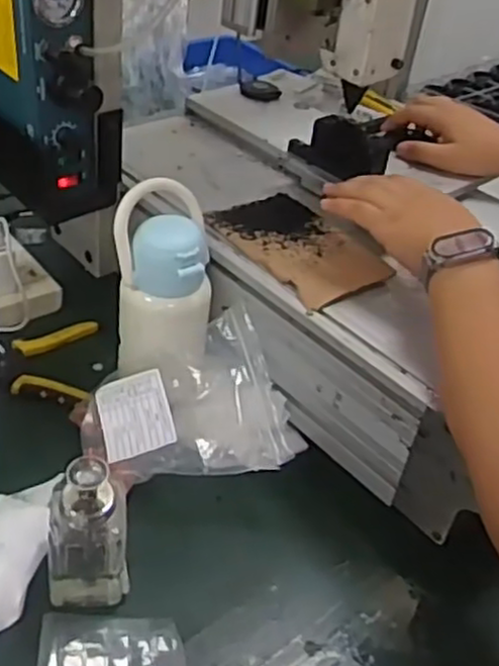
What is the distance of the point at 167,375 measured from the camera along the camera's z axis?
2.141 ft

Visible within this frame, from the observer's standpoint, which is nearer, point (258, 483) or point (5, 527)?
point (5, 527)

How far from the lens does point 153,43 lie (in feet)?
3.51

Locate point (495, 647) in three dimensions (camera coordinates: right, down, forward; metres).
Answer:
(0.179, 0.228, 0.560)

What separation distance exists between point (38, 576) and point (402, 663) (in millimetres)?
268

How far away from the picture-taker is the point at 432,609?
580mm

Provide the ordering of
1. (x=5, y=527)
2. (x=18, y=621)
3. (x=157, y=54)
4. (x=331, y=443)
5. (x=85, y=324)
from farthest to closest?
(x=157, y=54), (x=85, y=324), (x=331, y=443), (x=5, y=527), (x=18, y=621)

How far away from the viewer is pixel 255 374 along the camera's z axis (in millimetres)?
641

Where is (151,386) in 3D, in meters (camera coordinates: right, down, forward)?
(-0.088, 0.047, 0.646)

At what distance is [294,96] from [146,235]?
1.392 feet

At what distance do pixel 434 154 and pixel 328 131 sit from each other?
119mm

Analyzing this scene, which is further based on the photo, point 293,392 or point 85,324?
point 85,324

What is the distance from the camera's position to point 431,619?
572 mm

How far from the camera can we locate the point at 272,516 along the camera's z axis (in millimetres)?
642

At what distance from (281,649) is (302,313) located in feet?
0.83

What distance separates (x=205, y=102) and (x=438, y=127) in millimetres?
293

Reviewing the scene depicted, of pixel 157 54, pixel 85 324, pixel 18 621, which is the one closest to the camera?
pixel 18 621

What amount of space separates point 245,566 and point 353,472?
0.401ft

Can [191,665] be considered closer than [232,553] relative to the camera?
Yes

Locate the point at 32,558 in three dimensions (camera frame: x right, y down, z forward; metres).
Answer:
(-0.161, 0.167, 0.544)

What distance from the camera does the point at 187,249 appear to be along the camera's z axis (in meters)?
0.61

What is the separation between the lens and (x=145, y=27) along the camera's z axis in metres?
1.05

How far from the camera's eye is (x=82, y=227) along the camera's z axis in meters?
0.79
